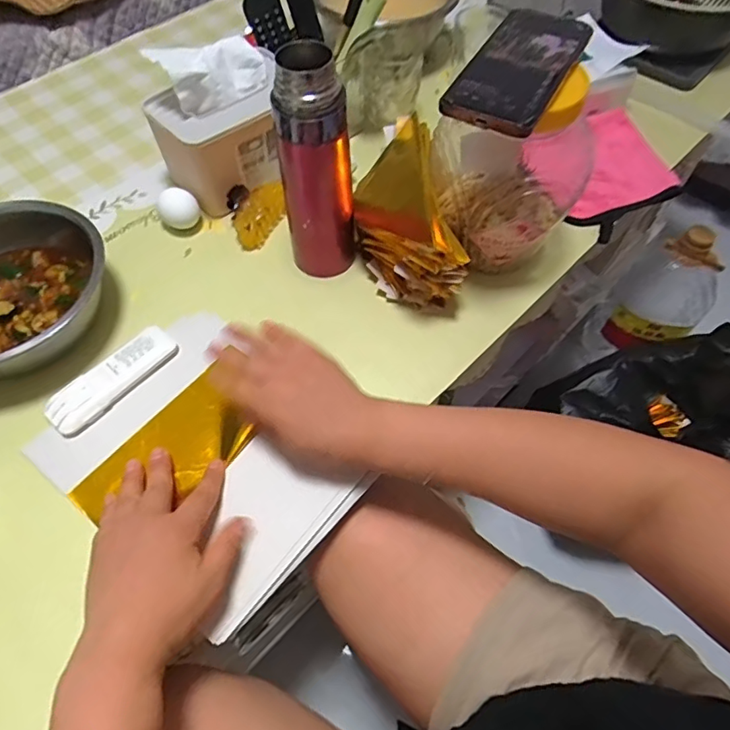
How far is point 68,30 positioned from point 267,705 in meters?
1.341

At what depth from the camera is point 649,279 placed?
0.931m

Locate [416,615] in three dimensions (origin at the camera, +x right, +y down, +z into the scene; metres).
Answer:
(0.043, 0.208, 0.435)

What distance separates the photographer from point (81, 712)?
298mm

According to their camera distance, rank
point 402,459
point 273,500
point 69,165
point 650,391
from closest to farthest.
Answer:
point 402,459 < point 273,500 < point 69,165 < point 650,391

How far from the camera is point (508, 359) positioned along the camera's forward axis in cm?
101.6

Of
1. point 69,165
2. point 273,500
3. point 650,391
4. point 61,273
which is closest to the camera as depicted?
point 273,500

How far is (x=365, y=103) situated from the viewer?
0.666 m

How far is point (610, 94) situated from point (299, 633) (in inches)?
32.52

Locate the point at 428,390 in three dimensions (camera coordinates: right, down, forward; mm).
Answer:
(64, 26, 528)

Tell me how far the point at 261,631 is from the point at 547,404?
20.57 inches

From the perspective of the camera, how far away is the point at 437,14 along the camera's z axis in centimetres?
72.6

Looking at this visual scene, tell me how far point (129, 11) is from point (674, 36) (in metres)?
1.118

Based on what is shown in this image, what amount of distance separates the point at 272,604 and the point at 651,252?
0.817 meters

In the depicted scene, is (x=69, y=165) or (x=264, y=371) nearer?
(x=264, y=371)

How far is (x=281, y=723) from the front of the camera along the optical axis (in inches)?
16.32

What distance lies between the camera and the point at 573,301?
90.8 cm

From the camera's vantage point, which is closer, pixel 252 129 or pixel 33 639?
pixel 33 639

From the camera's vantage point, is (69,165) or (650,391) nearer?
(69,165)

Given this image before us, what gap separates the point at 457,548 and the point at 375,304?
252mm

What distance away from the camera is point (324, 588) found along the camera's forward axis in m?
0.460

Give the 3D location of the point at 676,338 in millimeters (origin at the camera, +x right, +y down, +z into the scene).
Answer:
(528, -45, 891)

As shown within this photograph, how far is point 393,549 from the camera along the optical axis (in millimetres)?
446
